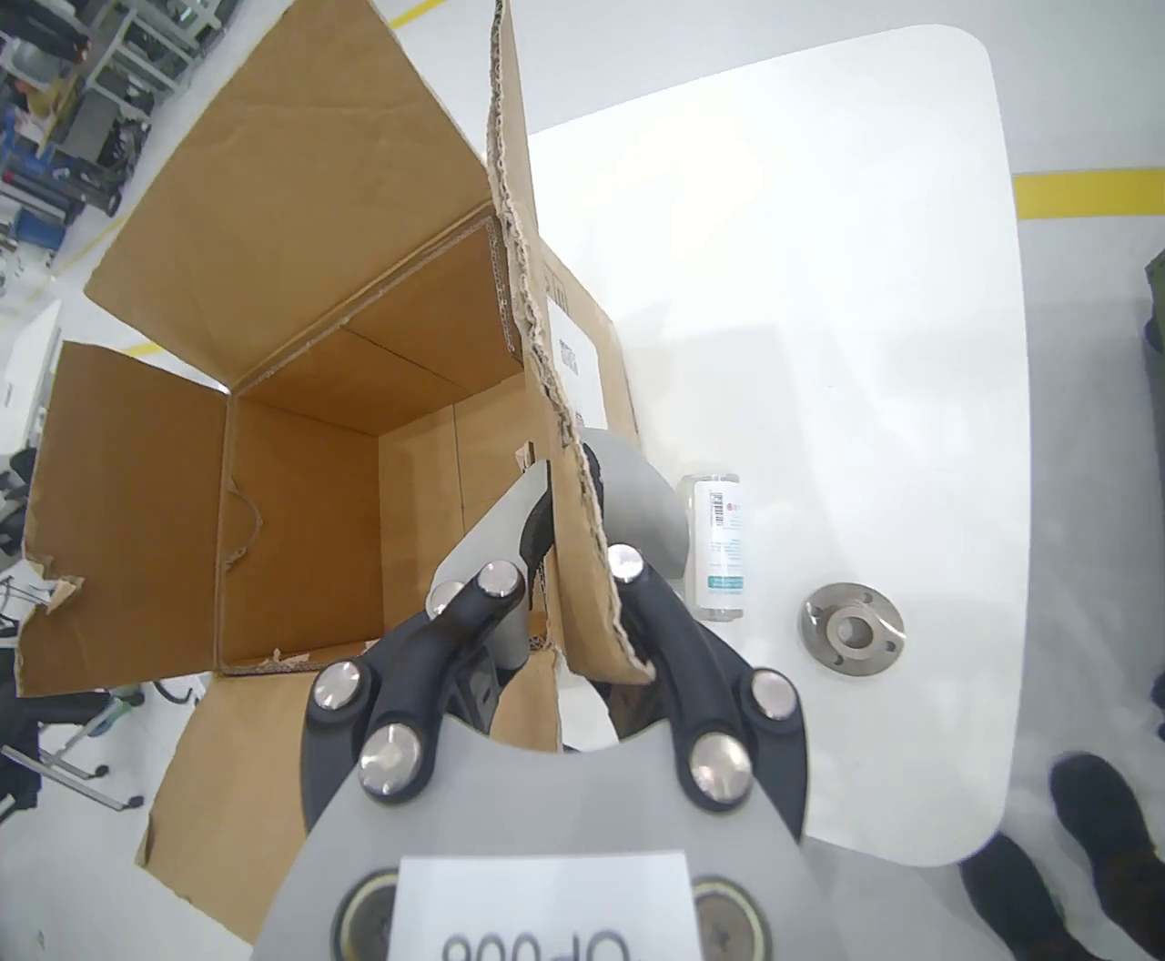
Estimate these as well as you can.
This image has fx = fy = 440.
(1) For the longest reach from an image edge to the box near 325,248, should the arm enter from the right or left edge?
Solution: Right.
(2) For which would a laser rangefinder at the camera measure a shorter light flight time: the small white bottle near 714,579 or the white printed sticker near 621,905?
Solution: The white printed sticker.
